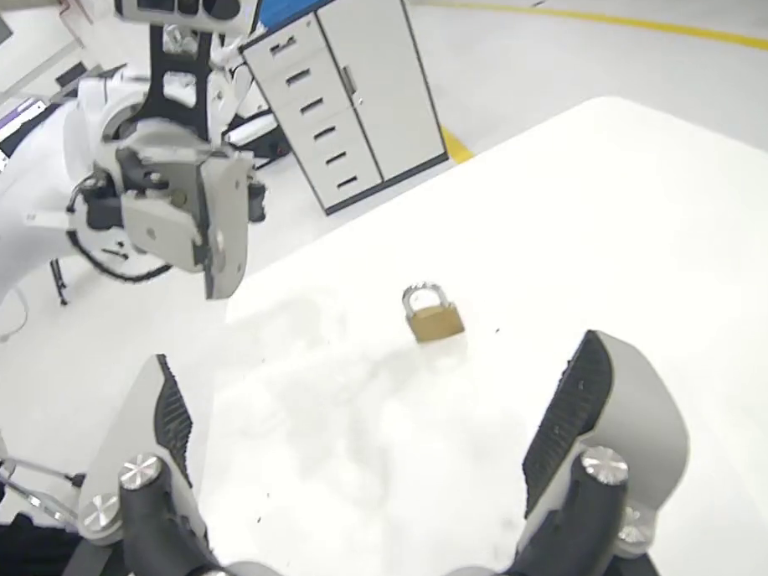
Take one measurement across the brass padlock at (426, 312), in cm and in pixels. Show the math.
True size ≈ 4.3 cm
Endpoints: (405, 320), (453, 303)
Size in pixels = √((453 - 405)² + (320 - 303)²) = 51 px
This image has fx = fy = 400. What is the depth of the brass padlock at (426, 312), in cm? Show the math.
Distance = focal length × true size / size in pixels = 400 × 4.3 / 51 = 33.7 cm
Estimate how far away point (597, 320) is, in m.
0.30
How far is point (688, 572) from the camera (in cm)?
18.2
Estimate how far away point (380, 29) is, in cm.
166.2
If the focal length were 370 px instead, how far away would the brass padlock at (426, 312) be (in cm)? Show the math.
Distance = focal length × true size / size in pixels = 370 × 4.3 / 51 = 31.2 cm
